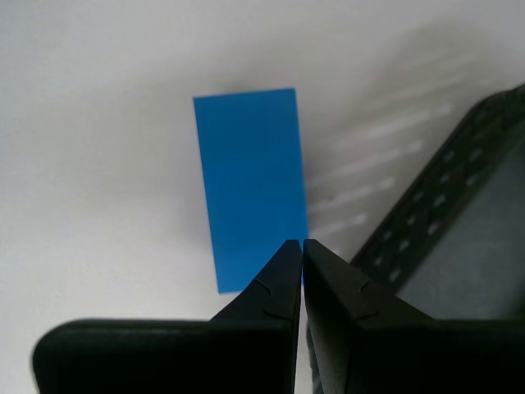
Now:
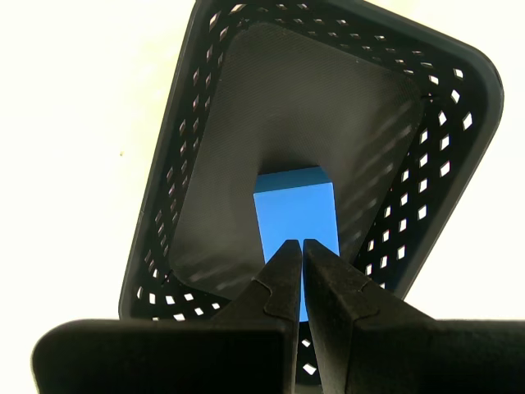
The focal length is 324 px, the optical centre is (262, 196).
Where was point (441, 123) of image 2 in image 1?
out of view
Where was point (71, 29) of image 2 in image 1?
[326, 69]
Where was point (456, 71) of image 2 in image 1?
out of view
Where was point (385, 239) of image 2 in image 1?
moved
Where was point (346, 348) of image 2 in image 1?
on the gripper
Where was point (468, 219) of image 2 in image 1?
out of view
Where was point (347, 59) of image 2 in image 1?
out of view
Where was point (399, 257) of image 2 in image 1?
moved
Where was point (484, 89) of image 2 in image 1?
out of view
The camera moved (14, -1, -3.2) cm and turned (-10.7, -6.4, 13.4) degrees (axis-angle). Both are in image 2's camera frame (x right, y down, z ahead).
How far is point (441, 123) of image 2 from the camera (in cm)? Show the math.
Match in image 1: out of view, so can't triangulate
Depth by eye: about 16.7 cm
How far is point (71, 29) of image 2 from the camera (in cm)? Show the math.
Match in image 1: (326, 69)
Lens distortion: small
Without the rotation = (326, 69) rotated by (10.7, 6.4, -13.4) degrees = (330, -29)
Disparity in x = 330 - 71 = 259 px
Pixels from centre = 330 - 262 = 68 px
Depth = (focal length * move right - pixels from centre * move ahead) / disparity = (324 * 14 - 68 * (-3.2)) / 259 = (4536 - (-217.6)) / 259 = 4753.6 / 259 = 18.4 cm
